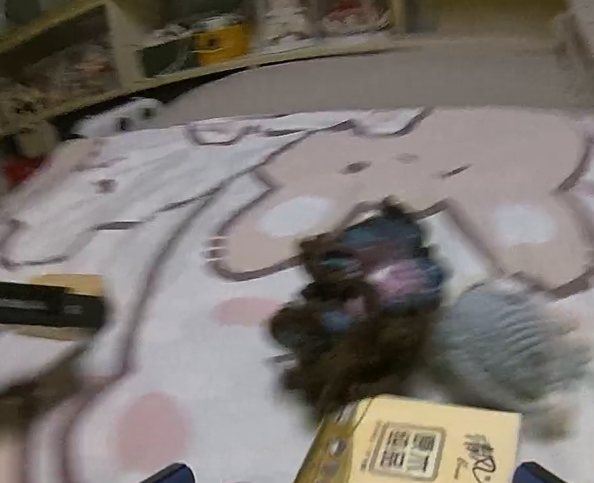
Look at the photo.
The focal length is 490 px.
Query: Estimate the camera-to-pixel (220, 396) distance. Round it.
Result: 9 inches
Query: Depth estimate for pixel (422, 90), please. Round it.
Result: 28 inches
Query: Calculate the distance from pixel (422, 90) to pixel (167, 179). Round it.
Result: 17 inches
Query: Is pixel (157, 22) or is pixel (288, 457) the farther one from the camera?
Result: pixel (157, 22)
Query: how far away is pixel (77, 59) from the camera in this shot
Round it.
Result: 52 inches
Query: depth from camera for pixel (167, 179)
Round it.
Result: 20 inches
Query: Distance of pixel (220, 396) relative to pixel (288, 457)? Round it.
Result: 2 inches
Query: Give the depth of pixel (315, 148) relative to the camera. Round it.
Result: 20 inches
